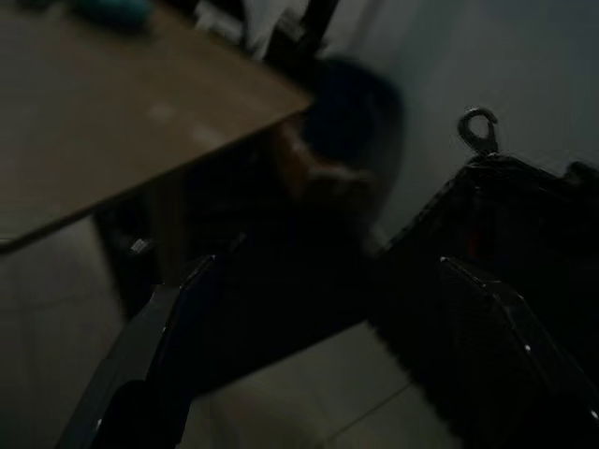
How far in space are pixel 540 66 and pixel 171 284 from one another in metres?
1.086

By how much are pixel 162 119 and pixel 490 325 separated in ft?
1.055

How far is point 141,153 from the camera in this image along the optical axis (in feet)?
0.940

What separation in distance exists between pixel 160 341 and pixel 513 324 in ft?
0.229

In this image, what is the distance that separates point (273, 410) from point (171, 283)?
3.105 feet

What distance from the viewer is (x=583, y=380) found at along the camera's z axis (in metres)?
0.065

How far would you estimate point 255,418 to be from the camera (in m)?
0.889

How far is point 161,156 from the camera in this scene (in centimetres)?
29.3

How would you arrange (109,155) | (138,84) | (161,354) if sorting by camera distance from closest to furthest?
(161,354) < (109,155) < (138,84)

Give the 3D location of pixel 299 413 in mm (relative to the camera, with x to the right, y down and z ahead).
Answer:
(4, 475, 942)

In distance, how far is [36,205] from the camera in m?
0.214

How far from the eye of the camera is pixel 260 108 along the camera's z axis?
0.424 m

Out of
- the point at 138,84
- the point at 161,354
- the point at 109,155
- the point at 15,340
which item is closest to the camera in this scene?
the point at 161,354

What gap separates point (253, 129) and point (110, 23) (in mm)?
225

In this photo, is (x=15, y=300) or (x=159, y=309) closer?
(x=159, y=309)

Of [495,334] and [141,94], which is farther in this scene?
[141,94]

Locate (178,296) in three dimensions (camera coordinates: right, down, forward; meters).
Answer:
(-0.026, 0.016, 0.082)

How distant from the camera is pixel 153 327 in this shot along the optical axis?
0.074 meters

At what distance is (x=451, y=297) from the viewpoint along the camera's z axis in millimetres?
101

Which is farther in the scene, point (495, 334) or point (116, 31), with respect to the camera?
point (116, 31)

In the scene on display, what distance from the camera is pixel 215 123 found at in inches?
14.20

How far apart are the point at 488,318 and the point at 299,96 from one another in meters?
0.455

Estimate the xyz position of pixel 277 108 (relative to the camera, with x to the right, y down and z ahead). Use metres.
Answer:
(-0.025, -0.139, 0.443)
